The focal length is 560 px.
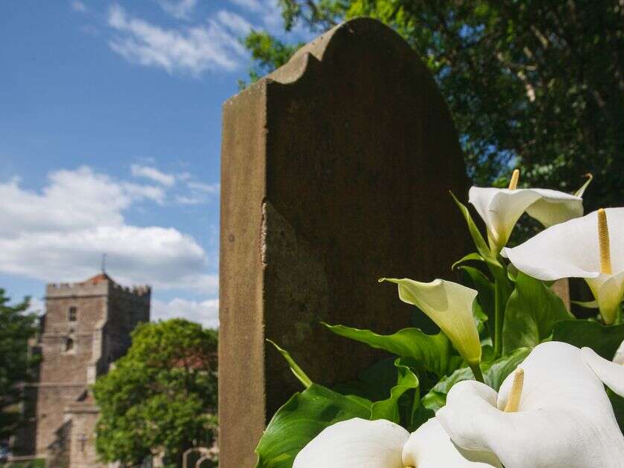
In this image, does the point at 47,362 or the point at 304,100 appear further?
the point at 47,362

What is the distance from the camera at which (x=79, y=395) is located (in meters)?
32.1

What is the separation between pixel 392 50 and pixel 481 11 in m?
4.41

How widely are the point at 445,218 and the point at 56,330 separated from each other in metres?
36.4

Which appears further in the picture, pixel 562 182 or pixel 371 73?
pixel 562 182

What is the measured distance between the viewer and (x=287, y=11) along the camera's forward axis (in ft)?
22.5

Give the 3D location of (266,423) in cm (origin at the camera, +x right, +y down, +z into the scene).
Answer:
(-6, 27, 82)

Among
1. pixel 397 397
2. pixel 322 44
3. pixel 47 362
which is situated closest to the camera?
pixel 397 397

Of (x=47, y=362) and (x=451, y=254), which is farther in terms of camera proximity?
(x=47, y=362)

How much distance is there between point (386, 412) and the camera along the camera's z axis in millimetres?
651

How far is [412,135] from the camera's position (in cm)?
123

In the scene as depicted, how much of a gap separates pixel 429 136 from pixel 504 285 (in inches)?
24.2

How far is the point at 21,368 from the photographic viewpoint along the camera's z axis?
26576 mm

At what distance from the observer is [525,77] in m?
5.24

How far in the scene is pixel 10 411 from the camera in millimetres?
26918

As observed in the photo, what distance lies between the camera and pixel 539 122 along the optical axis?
4445 millimetres

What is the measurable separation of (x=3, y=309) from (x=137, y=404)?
646 inches

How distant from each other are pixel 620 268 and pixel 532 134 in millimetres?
4295

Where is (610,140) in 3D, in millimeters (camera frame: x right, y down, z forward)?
(2255, -712, 4064)

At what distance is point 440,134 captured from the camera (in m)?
1.33

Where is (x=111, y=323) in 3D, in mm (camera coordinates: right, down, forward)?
(-11220, 5053, 32876)

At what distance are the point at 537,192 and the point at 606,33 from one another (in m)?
4.40

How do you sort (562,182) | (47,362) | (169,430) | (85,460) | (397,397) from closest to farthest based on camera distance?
(397,397) → (562,182) → (169,430) → (85,460) → (47,362)
